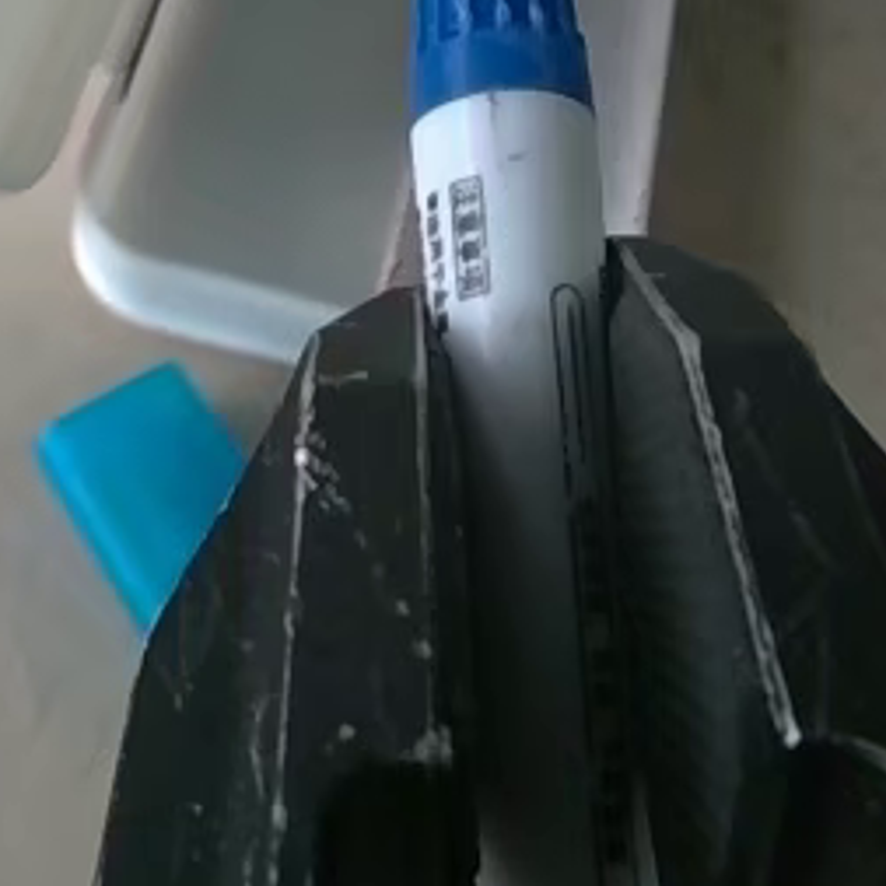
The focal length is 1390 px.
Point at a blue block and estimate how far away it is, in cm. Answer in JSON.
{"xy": [141, 464], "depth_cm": 18.5}
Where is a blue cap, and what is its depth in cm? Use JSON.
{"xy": [492, 19], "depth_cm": 10.4}
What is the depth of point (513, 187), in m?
0.096
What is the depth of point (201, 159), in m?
0.209
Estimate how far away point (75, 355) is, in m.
0.194
